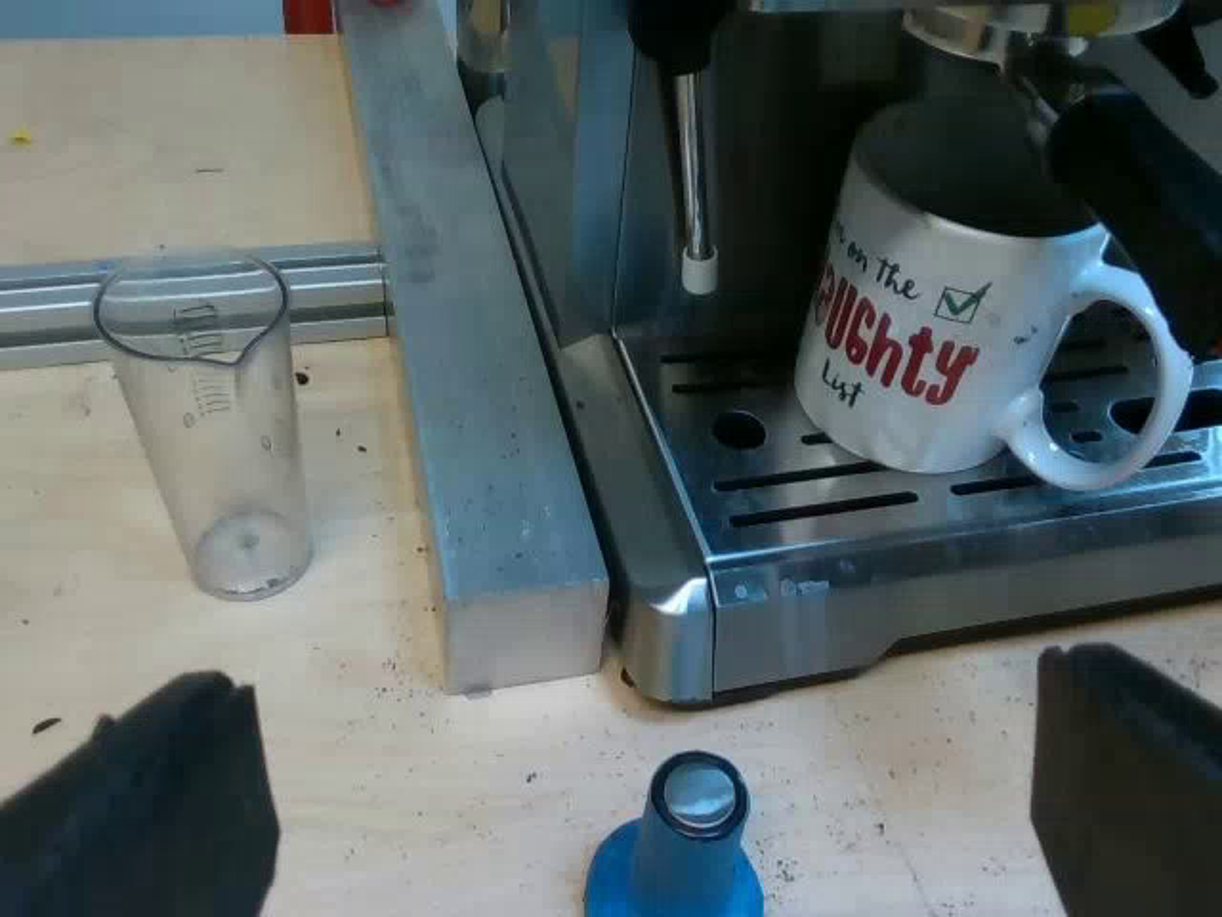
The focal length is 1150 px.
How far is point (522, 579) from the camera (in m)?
0.344
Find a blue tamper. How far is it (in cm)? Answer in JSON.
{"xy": [680, 853], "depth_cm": 28.1}
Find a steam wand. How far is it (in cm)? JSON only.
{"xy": [694, 172], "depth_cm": 38.0}
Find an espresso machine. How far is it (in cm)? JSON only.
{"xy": [573, 155], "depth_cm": 38.1}
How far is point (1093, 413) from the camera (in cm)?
42.2
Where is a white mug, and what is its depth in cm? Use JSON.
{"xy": [936, 323], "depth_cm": 34.4}
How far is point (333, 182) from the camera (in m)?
0.564
